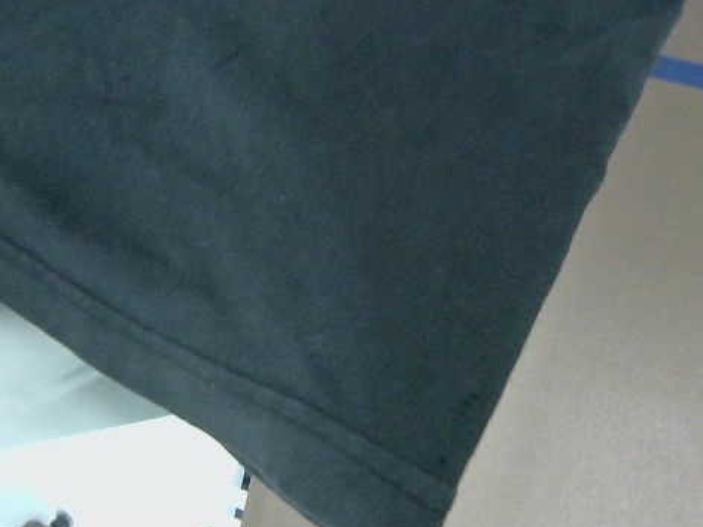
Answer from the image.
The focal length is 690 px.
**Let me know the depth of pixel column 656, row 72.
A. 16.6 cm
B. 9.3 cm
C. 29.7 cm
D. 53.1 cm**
C

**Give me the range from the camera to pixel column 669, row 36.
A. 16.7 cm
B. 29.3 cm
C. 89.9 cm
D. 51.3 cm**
B

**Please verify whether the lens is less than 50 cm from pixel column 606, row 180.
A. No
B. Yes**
B

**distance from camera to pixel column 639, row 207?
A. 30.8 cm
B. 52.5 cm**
A

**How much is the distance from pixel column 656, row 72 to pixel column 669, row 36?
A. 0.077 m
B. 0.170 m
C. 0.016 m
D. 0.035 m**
C

